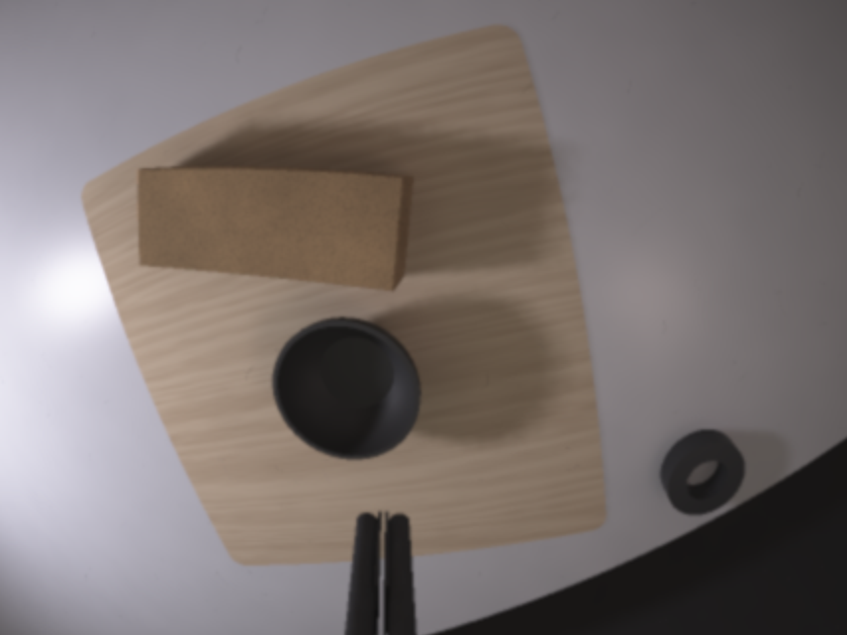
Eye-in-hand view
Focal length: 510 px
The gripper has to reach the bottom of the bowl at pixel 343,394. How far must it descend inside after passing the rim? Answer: 3 centimeters
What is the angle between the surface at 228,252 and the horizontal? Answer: 0°
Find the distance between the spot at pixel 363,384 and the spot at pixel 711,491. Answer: 26 centimeters
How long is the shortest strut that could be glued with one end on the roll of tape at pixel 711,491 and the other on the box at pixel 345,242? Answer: 22 centimeters
